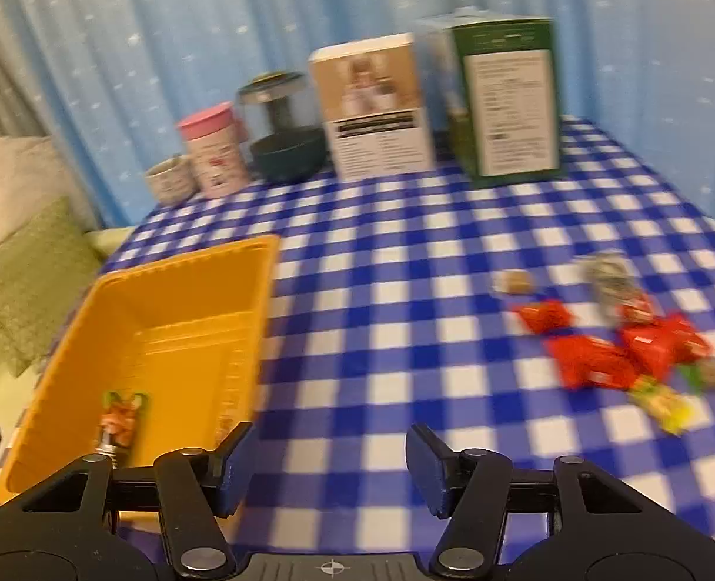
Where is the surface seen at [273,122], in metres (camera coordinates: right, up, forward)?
(-0.124, 0.258, 0.631)

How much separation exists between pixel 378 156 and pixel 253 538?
0.494m

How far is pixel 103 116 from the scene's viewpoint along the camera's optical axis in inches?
41.41

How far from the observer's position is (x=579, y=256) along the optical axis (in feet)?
1.212

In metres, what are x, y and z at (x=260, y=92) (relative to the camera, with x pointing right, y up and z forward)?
(-0.137, 0.292, 0.589)

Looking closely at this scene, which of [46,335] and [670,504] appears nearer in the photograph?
[670,504]

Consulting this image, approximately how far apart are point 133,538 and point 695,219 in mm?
619

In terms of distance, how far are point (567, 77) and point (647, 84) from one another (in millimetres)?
165

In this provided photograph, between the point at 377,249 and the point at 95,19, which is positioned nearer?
the point at 377,249

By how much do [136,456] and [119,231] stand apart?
1072 mm

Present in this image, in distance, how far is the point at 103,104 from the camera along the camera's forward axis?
3.381 feet

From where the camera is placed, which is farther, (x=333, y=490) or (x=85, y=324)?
(x=85, y=324)

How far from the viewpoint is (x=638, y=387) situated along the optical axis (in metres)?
0.256

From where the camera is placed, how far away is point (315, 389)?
1.089 ft

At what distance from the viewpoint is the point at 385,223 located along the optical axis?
49.4cm

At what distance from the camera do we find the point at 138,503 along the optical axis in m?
0.077

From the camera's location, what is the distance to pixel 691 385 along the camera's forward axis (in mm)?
251
